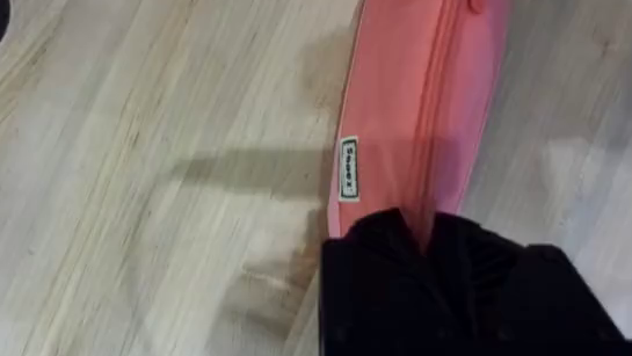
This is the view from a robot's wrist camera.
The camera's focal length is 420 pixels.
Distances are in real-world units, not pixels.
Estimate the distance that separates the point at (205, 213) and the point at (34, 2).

0.185 m.

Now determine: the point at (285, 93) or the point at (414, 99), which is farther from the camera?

The point at (285, 93).

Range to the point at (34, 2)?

0.287 m.

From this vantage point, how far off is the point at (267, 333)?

0.275 m.

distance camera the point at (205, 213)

0.280 m.

